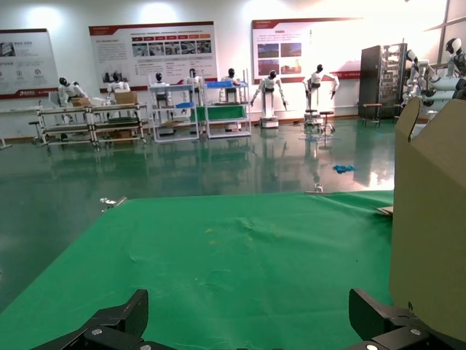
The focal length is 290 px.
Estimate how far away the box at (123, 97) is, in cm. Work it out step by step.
Physical size ≈ 38.0 cm
Endpoints: (115, 97), (137, 97)
Apparent size = 137 - 115 = 22 px
Distance = focal length * physical size / apparent size = 290 * 38.0 / 22 = 500.9 cm
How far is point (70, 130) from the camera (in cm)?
526.8
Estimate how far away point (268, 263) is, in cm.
53.9
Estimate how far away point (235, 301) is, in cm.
45.2
